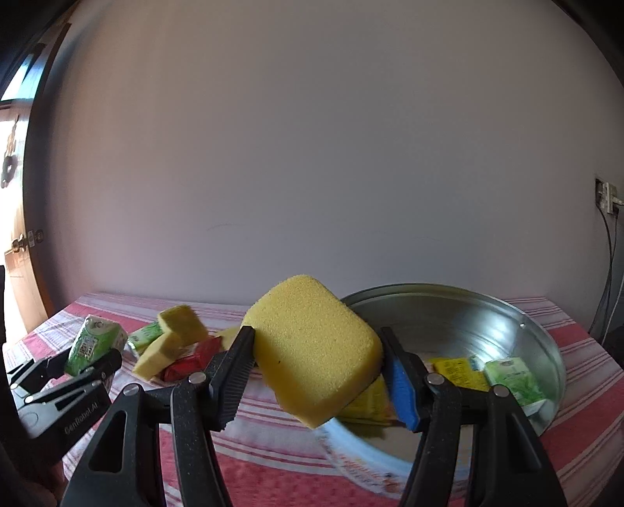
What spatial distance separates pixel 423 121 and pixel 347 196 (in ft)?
0.601

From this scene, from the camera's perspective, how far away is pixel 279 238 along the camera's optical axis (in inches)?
15.55

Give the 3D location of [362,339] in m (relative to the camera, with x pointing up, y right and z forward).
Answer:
(-0.033, 0.021, 0.103)

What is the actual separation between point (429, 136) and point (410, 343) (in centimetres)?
31.9

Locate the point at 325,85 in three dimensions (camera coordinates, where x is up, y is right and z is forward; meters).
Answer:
(0.283, 0.017, 0.303)

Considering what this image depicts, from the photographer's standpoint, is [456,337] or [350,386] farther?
[456,337]

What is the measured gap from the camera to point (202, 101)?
320 millimetres

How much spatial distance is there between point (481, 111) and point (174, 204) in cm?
58.7

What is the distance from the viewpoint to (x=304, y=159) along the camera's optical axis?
349mm

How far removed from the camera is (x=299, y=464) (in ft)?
0.566

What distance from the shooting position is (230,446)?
18.4 centimetres

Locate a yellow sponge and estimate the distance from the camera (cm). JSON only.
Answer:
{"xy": [316, 343], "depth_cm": 10.6}

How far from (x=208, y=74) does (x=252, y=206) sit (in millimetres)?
275

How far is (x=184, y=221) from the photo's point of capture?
0.398 meters

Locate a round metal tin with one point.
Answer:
(546, 347)

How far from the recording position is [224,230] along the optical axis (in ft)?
1.305

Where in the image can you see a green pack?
(513, 378)

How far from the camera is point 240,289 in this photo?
43.1cm

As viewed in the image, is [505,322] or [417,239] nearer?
[505,322]

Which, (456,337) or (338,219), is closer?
(456,337)
